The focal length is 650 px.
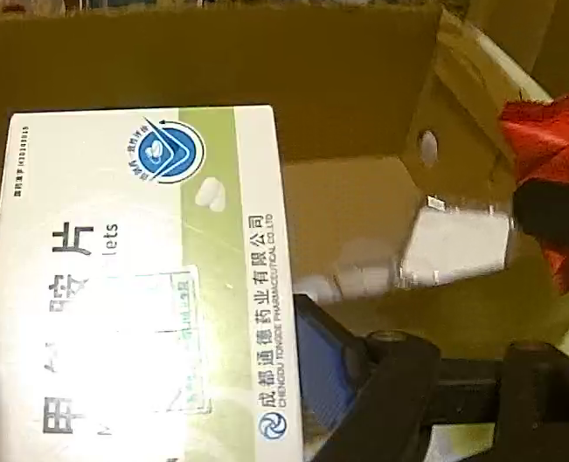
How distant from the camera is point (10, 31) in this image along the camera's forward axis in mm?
330

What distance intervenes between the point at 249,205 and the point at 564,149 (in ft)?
0.397

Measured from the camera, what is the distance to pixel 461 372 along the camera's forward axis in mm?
100

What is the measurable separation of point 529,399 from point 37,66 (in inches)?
13.52

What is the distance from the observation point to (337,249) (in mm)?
434

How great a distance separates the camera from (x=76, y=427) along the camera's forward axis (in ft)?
0.419

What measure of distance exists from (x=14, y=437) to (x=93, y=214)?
56 mm

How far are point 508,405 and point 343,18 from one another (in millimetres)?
352

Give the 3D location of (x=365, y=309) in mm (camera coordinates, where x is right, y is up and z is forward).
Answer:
(31, -29, 242)

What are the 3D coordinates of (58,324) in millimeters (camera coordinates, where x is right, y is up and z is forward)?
(-49, -21, 137)

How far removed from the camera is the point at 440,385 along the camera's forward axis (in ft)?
0.320

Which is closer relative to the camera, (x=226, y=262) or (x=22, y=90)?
(x=226, y=262)

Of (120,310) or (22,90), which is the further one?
(22,90)

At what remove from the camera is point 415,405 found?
0.088 metres

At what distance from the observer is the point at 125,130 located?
160 mm

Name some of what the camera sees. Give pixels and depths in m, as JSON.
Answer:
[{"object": "white medicine box", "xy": [145, 235], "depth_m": 0.149}, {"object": "cardboard box", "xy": [425, 78], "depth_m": 0.455}]

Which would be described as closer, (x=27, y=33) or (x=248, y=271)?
(x=248, y=271)

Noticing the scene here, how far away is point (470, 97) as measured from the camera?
0.404 meters
